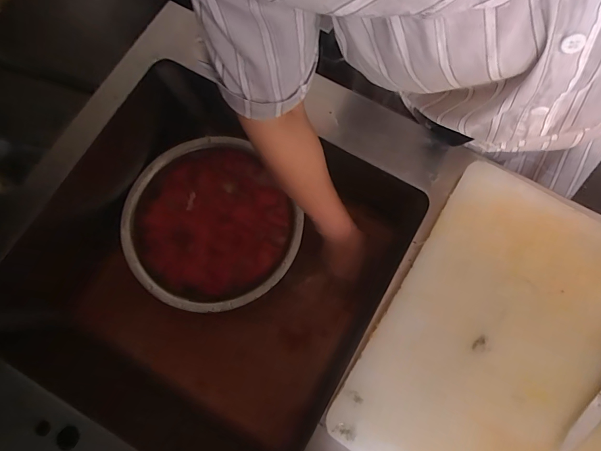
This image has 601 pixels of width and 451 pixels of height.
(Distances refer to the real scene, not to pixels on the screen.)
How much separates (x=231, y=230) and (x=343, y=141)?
234 mm

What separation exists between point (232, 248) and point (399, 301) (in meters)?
0.295

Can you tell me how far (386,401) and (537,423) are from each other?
14.9 centimetres

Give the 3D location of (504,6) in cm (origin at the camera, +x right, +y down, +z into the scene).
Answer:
(10.6, -11.3, 18.5)

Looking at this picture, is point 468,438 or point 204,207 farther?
point 204,207

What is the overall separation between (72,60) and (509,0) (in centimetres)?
101.6

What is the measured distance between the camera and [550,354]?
0.369 metres

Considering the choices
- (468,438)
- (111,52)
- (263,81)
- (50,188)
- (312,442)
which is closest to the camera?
(263,81)

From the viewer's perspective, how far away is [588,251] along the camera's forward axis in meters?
0.392

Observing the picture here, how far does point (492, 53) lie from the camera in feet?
0.673

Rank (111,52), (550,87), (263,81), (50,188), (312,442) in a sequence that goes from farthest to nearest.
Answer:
(111,52), (50,188), (312,442), (263,81), (550,87)

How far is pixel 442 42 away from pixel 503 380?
0.332 metres

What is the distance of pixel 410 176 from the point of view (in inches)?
18.25

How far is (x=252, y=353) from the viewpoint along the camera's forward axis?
617 mm

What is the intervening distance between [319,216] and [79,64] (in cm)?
81.1

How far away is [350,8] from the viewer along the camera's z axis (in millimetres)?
191

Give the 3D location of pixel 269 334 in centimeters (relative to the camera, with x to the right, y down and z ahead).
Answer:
(-4.7, 17.5, 62.1)

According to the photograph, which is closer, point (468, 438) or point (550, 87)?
point (550, 87)

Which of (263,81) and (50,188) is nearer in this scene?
(263,81)

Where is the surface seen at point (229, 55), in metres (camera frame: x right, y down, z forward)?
(-0.051, -0.125, 0.286)

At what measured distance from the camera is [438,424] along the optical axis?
0.369m

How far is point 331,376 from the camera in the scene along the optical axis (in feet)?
1.808

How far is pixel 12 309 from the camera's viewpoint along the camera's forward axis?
51.7 centimetres
